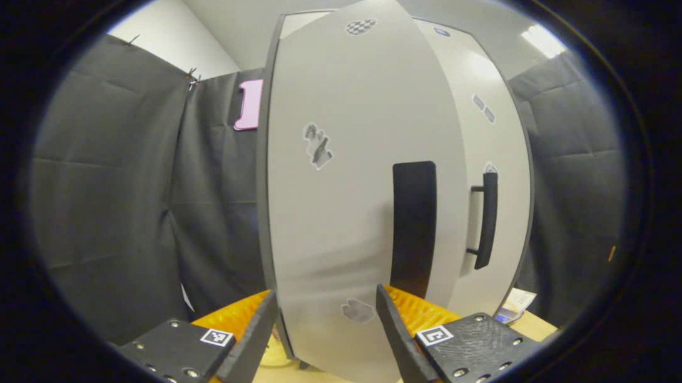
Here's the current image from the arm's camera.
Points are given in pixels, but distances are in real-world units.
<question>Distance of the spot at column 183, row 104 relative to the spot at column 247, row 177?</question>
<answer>Approximately 721mm.</answer>
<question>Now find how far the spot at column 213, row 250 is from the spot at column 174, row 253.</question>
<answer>Approximately 222mm.</answer>
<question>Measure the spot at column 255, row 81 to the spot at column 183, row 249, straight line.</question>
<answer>Approximately 1119mm.</answer>
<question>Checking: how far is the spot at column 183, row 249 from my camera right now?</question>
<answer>Approximately 730mm.</answer>
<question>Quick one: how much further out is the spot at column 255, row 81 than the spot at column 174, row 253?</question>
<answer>Approximately 229mm.</answer>
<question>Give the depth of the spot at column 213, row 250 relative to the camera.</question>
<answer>Approximately 797mm.</answer>
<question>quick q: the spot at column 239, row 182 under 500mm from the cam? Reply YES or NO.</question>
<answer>NO.</answer>
